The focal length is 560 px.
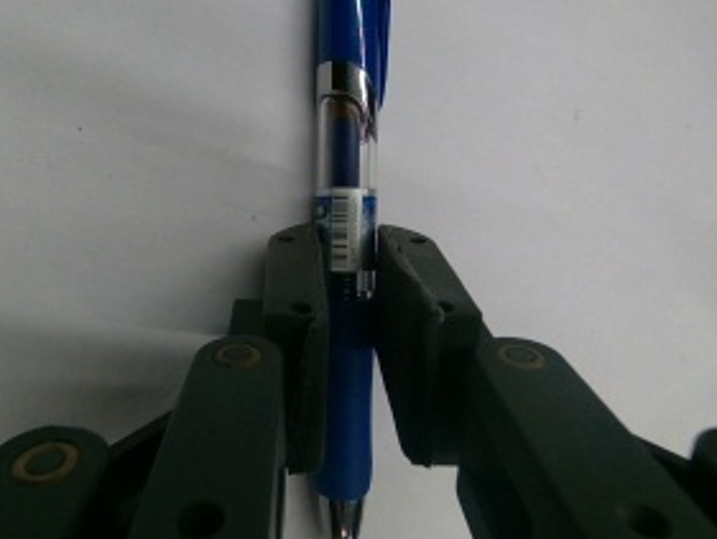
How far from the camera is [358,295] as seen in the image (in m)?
0.097

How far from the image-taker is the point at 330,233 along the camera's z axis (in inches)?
3.69

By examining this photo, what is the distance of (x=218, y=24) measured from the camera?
0.098m

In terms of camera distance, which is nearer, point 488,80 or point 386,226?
point 386,226

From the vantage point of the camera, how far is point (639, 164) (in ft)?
0.530

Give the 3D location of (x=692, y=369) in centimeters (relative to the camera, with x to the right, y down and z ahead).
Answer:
(10.4, 3.1, 18.3)

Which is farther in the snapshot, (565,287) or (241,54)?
(565,287)

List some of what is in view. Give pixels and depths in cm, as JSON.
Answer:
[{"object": "blue pen", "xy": [348, 218], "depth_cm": 9.4}]

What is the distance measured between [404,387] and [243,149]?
52 millimetres

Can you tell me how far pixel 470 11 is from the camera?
127mm

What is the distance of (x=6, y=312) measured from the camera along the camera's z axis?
0.278 ft

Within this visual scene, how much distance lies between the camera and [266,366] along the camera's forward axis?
0.229 feet

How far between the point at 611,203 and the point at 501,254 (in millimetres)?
41

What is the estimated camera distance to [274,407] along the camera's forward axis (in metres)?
0.063

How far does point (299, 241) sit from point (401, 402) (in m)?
0.032

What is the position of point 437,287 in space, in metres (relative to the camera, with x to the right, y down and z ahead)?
(0.011, 0.003, 0.084)

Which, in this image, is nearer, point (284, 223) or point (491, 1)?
point (284, 223)
